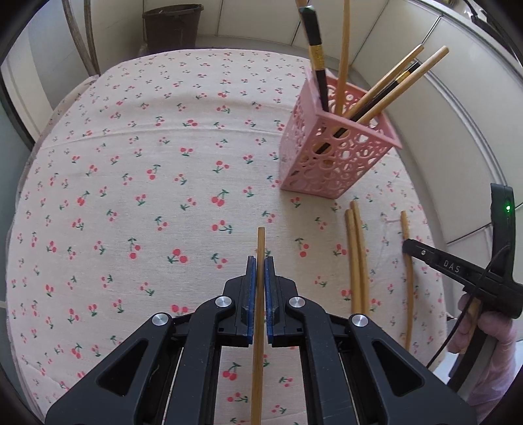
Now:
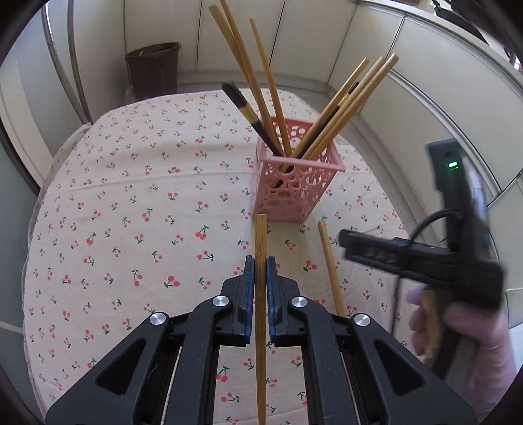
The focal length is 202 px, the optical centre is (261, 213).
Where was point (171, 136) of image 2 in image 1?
[190, 88]
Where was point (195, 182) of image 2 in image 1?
[215, 138]
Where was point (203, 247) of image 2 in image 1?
[219, 215]
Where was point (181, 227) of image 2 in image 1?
[194, 189]
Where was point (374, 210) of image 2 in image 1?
[402, 199]
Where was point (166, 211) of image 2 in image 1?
[176, 169]
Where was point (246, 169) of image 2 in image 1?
[275, 131]
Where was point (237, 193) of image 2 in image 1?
[263, 156]
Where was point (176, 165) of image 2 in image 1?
[193, 119]
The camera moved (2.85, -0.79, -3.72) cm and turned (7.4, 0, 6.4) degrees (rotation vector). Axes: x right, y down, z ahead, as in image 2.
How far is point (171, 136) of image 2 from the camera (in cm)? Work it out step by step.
In image 1: (190, 88)
Lens distortion: too large to triangulate
Depth ≈ 28.9 cm
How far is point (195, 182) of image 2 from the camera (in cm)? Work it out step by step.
In image 1: (215, 138)
Lens distortion: small
Without the rotation = (215, 138) rotated by (-7.4, 0, -6.4) degrees = (210, 172)
Parallax in x = 210 − 195 = 15 px
Pixels from centre = 210 − 261 = -51 px
Depth = (focal length × move right − pixels from centre × move ahead) / parallax = (202 × 2.85 − (-51) × (-3.72)) / 15 = (575.7 − 189.72) / 15 = 385.98 / 15 = 25.7 cm
